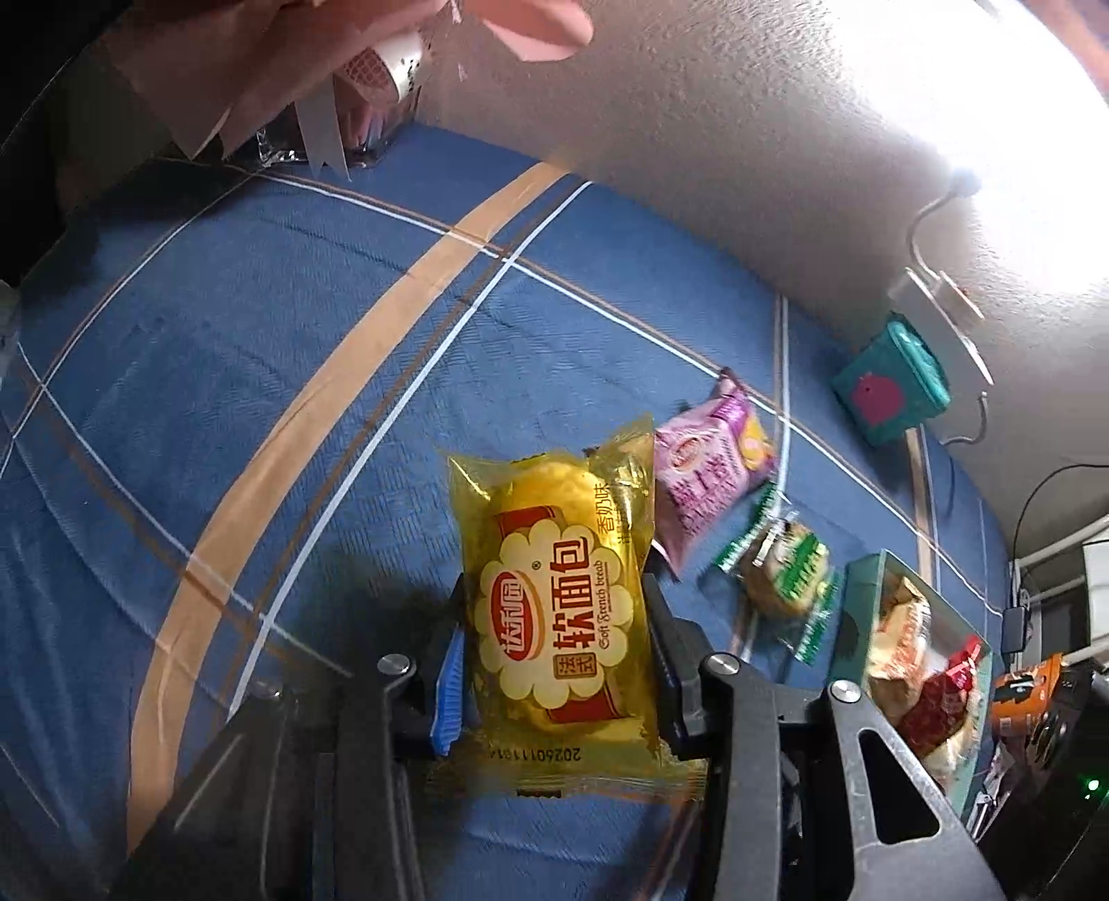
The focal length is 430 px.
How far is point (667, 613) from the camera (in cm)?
9.5
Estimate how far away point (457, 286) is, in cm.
21.2
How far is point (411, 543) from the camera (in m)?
0.16
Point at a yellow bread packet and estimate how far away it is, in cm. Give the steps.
Position in the image: (556, 530)
Endpoints: (466, 610), (643, 601)
Span in the image = √((643 − 466)² + (610 − 601)²) = 177 px
Physical span ≈ 4.0 cm
Distance = focal length × physical span / span in the image = 430 × 4.0 / 177 = 9.7 cm
